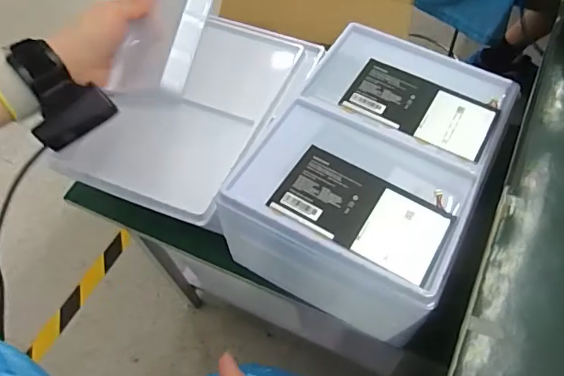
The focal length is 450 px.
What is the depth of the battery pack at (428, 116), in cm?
54.2
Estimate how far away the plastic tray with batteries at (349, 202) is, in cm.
55.8
